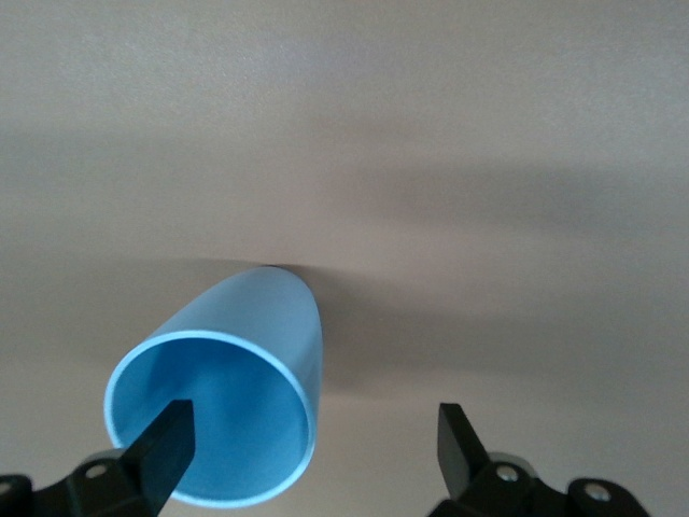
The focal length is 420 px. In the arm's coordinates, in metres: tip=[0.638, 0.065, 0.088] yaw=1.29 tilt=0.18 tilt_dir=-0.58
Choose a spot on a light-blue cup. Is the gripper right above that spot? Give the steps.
Light-blue cup: at (254, 414)
Spot straight below the gripper: (319, 411)
Gap right in the image ≈ -0.037 m
Gap up in the image ≈ -0.027 m
Image right, in the arm's axes = (cos(yaw), sin(yaw)) = (cos(1.29), sin(1.29)) = (0.277, 0.961)
Image up, in the arm's axes = (-sin(yaw), cos(yaw)) = (-0.961, 0.277)
Move = gap right × image right + gap up × image up = -0.037 × (0.277, 0.961) + (-0.027) × (-0.961, 0.277) = (0.016, -0.043) m
Goal = tip + move = (0.638, 0.065) + (0.016, -0.043) = (0.654, 0.022) m
Length of the move = √(0.016² + (-0.043)²) = 0.046 m
Lined up (within 0.02 m)? 0.046 ≥ 0.02, so no
